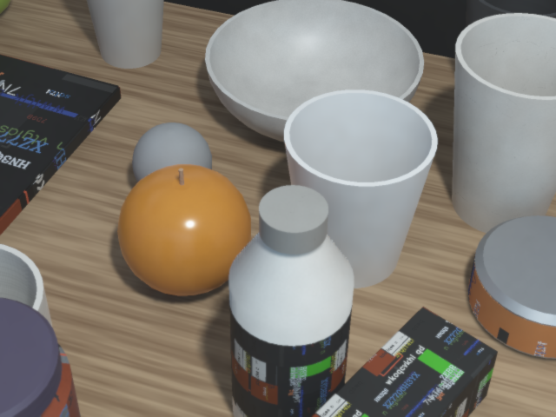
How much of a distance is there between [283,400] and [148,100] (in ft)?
1.019

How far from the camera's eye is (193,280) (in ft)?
1.797

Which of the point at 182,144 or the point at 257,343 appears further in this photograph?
the point at 182,144

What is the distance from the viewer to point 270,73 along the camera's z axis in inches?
28.87

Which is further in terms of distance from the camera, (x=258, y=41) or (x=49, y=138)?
(x=258, y=41)

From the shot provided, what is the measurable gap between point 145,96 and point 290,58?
0.362 ft

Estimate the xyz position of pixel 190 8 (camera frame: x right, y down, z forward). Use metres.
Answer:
(-0.070, -0.162, 0.811)

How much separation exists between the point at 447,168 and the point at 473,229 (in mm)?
59

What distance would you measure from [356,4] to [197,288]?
279mm

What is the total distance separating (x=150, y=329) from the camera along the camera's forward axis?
0.565m

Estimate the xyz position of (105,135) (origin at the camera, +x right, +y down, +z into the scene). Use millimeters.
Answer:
(-119, -50, 691)

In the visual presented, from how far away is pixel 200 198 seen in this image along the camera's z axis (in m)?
0.544

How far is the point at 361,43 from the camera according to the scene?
0.736 meters

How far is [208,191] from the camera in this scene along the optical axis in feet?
1.799

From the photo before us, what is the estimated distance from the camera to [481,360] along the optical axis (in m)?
0.503

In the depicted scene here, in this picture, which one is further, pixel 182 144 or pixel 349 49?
pixel 349 49

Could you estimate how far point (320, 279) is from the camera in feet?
1.440
